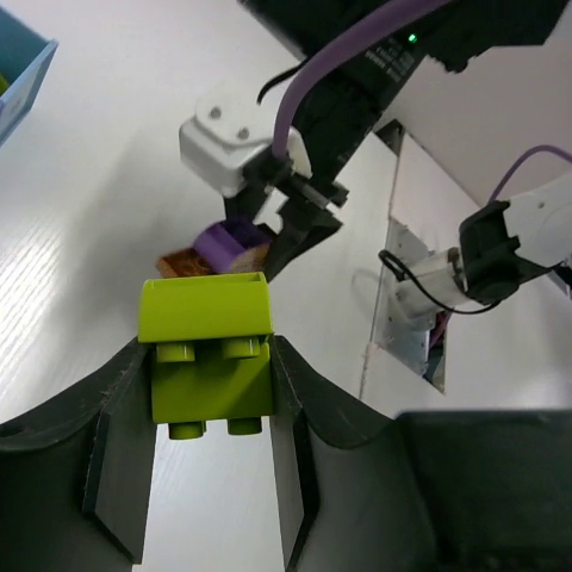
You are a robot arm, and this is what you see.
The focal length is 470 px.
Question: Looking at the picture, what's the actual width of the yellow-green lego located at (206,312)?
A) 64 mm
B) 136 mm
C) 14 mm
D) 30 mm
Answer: D

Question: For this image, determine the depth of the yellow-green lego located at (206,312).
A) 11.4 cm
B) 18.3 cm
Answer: A

